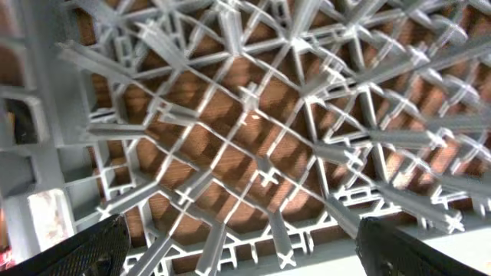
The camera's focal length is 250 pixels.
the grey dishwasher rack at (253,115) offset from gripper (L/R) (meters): 0.009 to the right
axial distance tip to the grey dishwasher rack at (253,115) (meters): 0.159
